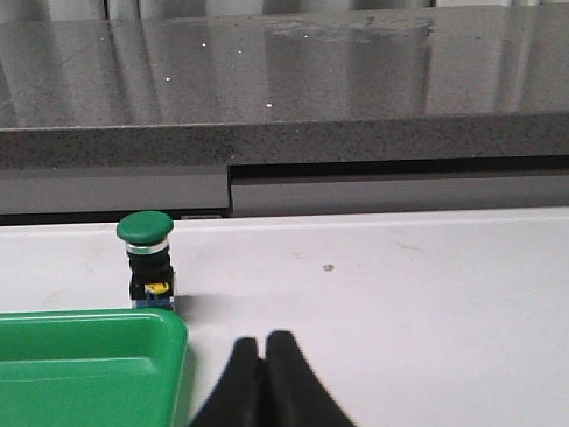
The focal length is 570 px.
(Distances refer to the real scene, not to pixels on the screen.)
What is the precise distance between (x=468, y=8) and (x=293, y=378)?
3.482 feet

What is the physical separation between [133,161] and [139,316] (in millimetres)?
187

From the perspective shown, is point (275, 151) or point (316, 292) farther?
point (275, 151)

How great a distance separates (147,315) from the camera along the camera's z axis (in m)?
0.379

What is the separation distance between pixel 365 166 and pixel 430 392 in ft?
0.830

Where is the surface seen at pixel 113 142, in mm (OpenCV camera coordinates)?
(-154, -63, 511)

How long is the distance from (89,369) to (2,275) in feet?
0.521

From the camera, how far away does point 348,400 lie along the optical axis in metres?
0.349

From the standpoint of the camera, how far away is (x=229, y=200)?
562 mm

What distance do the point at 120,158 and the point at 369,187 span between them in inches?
9.25

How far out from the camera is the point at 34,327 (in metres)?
0.376

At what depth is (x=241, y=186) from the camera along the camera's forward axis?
0.554 metres

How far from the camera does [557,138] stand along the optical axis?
0.522 metres

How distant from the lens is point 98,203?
0.555 m

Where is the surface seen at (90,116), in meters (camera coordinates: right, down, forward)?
(-0.183, -0.092, 0.536)

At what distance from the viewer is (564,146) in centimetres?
52.6

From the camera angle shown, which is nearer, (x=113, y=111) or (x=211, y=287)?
(x=211, y=287)

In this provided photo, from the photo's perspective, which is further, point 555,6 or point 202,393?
point 555,6

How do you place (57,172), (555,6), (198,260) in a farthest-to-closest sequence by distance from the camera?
(555,6) > (57,172) > (198,260)

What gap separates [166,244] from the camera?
39.2cm

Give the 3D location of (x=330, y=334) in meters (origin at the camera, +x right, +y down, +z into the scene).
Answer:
(0.032, 0.085, 0.405)

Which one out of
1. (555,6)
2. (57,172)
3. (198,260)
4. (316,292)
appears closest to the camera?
(316,292)

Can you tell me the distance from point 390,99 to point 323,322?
0.248 metres
